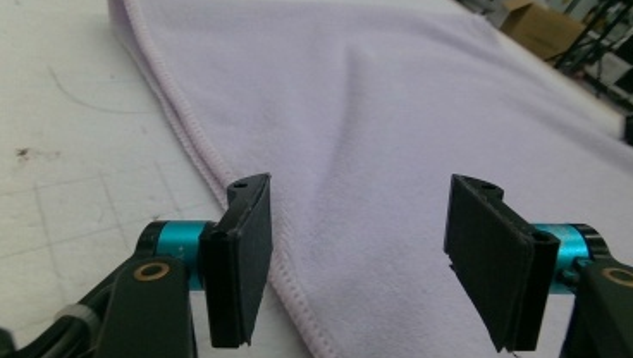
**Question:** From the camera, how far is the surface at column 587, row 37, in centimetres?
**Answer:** 248.6cm

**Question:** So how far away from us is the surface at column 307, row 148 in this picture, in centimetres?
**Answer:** 18.7cm

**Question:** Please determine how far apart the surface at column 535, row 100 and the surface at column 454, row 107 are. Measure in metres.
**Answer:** 0.125m

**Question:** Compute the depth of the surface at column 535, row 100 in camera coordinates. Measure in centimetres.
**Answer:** 34.3cm

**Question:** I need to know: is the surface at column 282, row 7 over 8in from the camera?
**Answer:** Yes

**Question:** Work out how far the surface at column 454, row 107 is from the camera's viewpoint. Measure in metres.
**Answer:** 0.275m

